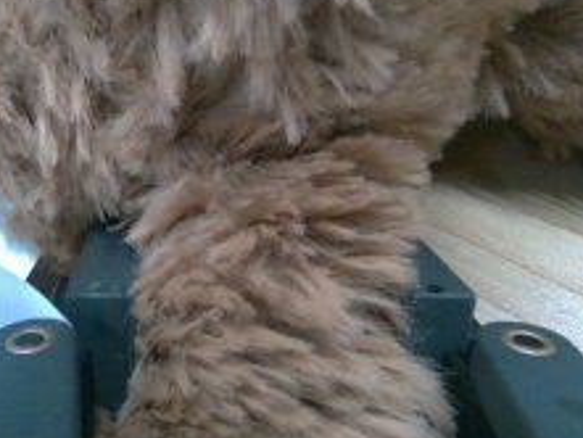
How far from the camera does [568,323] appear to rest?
121 millimetres

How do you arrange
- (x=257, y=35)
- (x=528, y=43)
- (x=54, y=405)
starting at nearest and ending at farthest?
(x=54, y=405) < (x=257, y=35) < (x=528, y=43)

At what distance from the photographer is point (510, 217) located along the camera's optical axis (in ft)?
0.451

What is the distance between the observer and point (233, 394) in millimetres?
68

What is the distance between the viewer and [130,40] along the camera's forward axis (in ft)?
0.278

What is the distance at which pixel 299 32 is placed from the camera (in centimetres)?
9.2

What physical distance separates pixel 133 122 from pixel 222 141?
0.65 inches

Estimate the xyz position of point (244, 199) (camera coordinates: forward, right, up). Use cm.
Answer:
(7.9, -0.7, 0.3)

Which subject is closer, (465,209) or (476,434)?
(476,434)

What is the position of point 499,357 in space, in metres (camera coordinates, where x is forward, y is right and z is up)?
(0.073, 0.024, -0.016)

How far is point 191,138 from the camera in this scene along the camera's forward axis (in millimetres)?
80

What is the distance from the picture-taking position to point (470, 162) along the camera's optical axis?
0.488ft

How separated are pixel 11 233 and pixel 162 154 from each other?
0.029 metres

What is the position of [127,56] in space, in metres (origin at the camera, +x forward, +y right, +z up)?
(0.091, -0.027, 0.027)

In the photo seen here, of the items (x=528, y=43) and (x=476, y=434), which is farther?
(x=528, y=43)

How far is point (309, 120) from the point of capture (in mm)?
81

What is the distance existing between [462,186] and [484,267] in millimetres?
23

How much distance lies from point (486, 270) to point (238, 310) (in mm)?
75

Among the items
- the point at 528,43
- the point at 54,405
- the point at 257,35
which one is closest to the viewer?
the point at 54,405

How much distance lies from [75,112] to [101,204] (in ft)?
0.072

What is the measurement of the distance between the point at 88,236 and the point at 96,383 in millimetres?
23

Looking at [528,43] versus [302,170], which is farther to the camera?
[528,43]

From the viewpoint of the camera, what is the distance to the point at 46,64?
3.63 inches
